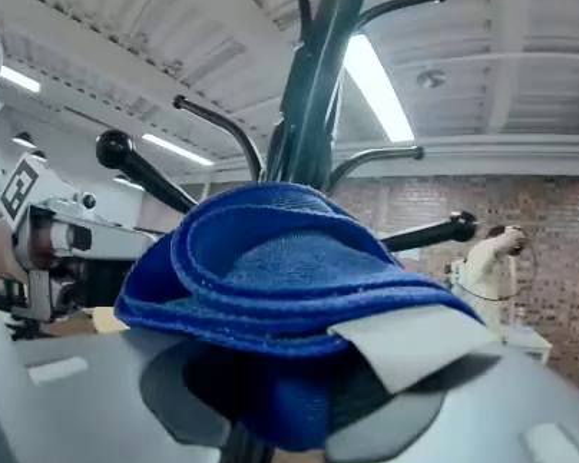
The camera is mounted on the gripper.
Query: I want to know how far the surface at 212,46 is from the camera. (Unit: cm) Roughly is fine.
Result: roughly 148 centimetres
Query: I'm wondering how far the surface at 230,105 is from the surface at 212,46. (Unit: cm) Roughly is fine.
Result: roughly 98 centimetres
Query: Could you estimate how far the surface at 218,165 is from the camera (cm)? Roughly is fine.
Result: roughly 418 centimetres
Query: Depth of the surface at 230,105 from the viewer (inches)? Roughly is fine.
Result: roughly 97 inches
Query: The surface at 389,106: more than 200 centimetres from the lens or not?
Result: nope
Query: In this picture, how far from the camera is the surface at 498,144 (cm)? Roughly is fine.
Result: roughly 140 centimetres
